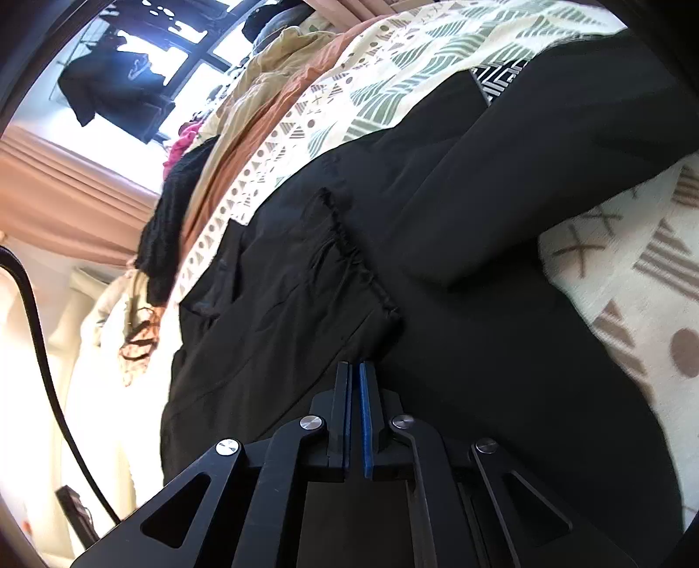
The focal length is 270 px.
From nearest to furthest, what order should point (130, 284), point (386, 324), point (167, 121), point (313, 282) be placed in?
point (386, 324), point (313, 282), point (130, 284), point (167, 121)

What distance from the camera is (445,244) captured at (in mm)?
97

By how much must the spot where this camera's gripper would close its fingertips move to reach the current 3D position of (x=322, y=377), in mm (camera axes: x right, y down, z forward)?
(-17, 4, 7)

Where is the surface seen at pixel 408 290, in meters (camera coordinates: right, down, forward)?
(0.024, -0.005, 0.119)

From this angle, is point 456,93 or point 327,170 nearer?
point 456,93

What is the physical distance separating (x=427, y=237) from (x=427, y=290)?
0.89 inches

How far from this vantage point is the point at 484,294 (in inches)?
3.72

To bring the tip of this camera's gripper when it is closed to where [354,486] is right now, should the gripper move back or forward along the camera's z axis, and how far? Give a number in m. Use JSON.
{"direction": "back", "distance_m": 0.030}

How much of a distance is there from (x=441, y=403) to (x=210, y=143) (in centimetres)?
95.6

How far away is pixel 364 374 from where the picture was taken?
0.106 m

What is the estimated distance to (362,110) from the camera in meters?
0.233

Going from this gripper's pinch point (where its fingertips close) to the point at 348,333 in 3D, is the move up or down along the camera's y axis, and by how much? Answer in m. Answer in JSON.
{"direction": "up", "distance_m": 0.020}

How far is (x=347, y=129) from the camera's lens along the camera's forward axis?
0.237 m

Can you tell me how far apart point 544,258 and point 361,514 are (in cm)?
13.0

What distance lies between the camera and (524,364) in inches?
3.07

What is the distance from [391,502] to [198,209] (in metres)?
0.726

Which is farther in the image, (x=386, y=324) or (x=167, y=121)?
(x=167, y=121)

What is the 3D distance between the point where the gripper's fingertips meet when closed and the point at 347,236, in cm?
7.9

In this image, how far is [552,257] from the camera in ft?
0.264

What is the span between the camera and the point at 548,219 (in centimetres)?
6.5

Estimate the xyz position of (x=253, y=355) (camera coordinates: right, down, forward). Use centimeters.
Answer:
(-7.1, 3.9, 18.0)

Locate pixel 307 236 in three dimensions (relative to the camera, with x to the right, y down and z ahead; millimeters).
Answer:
(-31, -44, 179)

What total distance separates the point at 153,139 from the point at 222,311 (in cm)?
228.8

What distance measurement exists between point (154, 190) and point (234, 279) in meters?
1.395

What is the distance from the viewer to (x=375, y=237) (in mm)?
142

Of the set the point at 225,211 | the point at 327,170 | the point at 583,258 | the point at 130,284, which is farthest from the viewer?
the point at 130,284

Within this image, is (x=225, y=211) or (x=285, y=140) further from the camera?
(x=225, y=211)
